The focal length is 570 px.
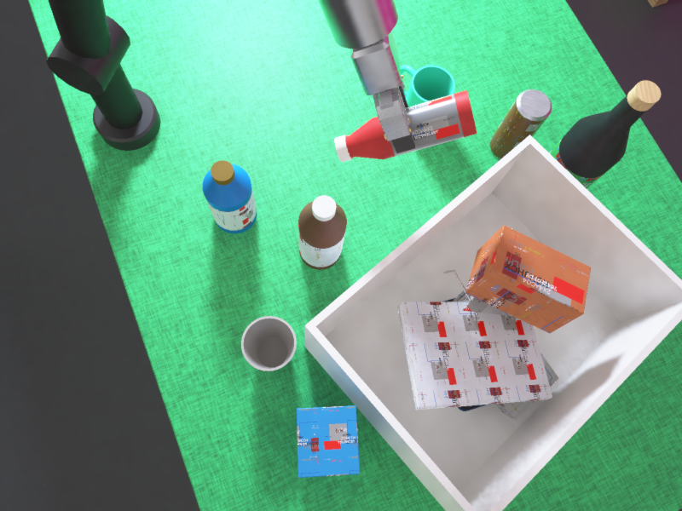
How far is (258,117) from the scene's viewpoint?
37.36 inches

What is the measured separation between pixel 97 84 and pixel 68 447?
3.670 ft

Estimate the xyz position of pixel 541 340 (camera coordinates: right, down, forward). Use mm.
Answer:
(303, 128, 865)

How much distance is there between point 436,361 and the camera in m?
0.704

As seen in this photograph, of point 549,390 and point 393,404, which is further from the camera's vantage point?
point 393,404

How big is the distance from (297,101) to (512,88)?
37.6cm

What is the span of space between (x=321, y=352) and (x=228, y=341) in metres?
0.184

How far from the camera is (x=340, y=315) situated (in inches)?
30.58

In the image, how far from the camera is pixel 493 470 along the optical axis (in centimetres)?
74.5

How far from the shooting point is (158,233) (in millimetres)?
879

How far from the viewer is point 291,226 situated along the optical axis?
0.897 meters

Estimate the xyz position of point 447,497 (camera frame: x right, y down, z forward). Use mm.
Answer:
(126, 286, 675)

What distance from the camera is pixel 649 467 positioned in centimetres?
82.3

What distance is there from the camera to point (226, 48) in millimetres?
985

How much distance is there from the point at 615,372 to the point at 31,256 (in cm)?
154.5

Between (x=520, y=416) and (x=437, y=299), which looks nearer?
(x=520, y=416)

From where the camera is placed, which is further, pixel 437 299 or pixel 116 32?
pixel 437 299
